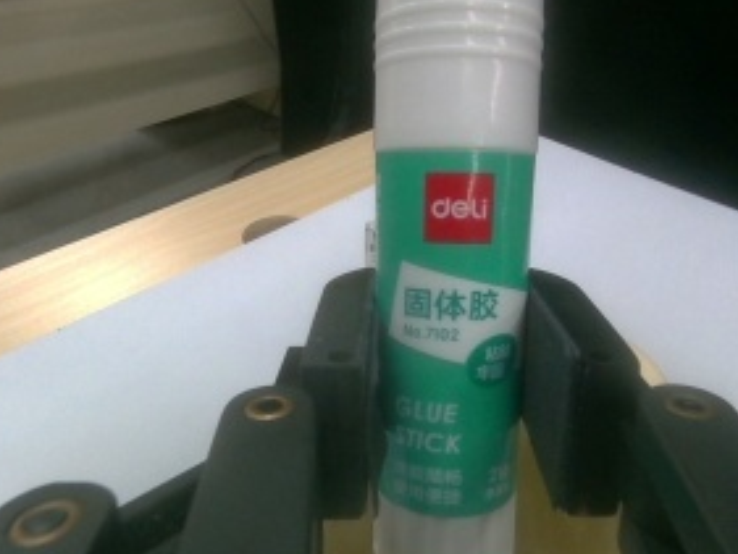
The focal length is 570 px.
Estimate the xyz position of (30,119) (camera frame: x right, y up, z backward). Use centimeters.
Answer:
(-75.3, 35.1, -129.6)

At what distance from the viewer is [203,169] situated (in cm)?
178.3

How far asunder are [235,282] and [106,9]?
127.5 centimetres

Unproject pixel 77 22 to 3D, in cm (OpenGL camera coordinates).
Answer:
(-64.4, 56.3, -128.4)

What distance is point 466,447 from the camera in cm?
8.3

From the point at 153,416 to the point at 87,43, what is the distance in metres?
1.336

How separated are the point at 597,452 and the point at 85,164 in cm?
195.0

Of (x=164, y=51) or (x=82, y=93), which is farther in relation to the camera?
(x=164, y=51)

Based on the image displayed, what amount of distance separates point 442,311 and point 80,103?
1513 mm

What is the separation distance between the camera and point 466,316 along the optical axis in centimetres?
8.0

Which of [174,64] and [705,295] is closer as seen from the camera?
[705,295]

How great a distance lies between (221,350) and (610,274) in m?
0.231

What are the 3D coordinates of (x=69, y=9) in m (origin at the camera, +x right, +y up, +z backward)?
(-0.648, 0.581, -1.260)

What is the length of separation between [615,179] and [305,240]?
0.254m

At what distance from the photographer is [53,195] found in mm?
1620

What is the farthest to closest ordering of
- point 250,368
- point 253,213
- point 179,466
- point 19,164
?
point 19,164, point 253,213, point 250,368, point 179,466

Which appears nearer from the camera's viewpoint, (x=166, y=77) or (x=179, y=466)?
(x=179, y=466)

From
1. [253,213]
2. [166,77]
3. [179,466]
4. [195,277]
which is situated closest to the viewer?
[179,466]

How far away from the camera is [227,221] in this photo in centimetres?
41.4

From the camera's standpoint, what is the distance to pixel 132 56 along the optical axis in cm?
141.2

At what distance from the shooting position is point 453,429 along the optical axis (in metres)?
0.083

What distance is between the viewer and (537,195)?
0.417 metres

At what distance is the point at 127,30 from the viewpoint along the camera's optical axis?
4.509ft
